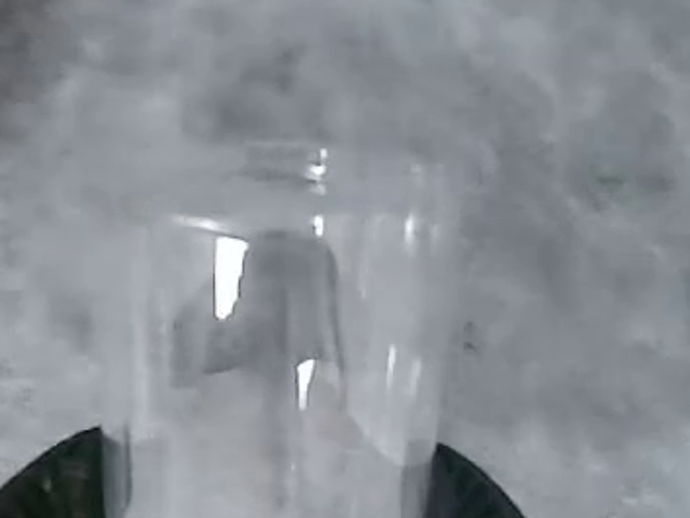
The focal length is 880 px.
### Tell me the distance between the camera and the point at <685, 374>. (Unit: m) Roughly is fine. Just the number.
0.14

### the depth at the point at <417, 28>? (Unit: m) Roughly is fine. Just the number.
0.12

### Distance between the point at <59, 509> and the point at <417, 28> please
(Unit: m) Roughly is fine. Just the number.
0.08

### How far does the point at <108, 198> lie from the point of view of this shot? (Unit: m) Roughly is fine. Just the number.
0.12

